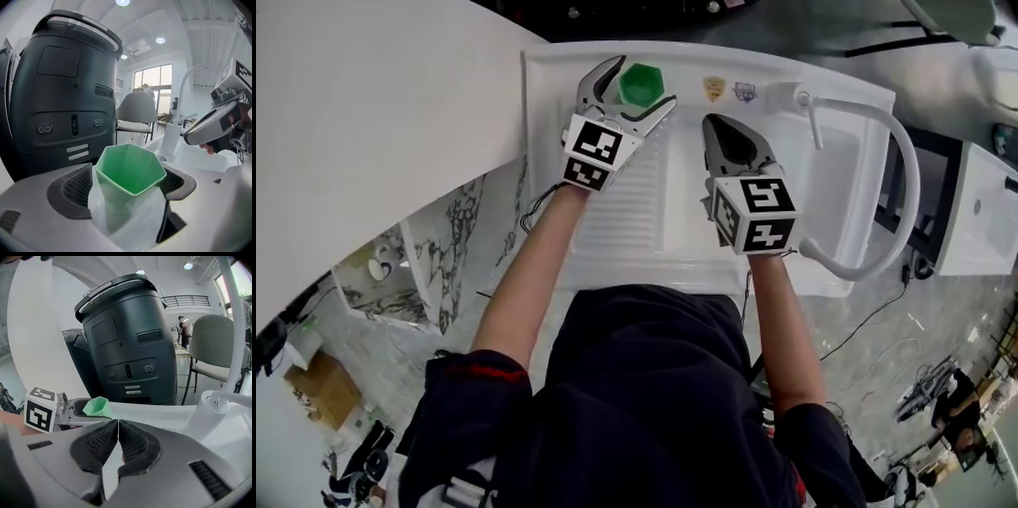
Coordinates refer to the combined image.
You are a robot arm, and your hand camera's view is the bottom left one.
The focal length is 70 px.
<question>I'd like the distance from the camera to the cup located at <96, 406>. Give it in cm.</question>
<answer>20.8 cm</answer>
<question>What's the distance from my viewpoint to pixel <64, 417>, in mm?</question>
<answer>115 mm</answer>
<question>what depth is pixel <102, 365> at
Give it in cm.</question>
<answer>45.7 cm</answer>
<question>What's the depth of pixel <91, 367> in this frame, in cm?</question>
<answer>74.0 cm</answer>
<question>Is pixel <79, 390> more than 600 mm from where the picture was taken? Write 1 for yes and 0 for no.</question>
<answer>0</answer>
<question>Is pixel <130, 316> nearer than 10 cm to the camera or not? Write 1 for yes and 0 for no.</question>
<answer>0</answer>
